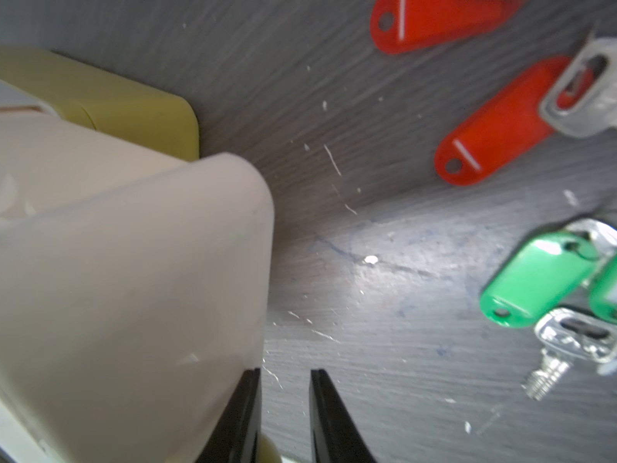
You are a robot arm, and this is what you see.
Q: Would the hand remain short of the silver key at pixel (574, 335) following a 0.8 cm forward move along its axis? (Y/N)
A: Y
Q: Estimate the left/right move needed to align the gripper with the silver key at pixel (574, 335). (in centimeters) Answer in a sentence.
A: It's 12.1 cm to the right.
